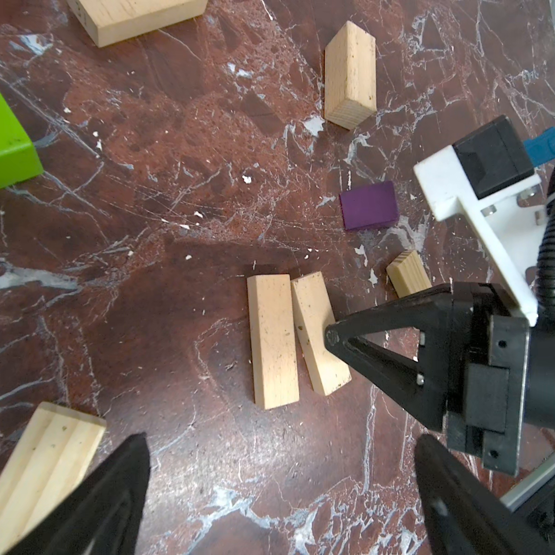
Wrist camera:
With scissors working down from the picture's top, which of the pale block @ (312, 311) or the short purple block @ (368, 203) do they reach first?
the short purple block
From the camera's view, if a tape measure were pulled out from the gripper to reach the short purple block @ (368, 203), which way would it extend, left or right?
right
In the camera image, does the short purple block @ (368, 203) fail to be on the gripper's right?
no
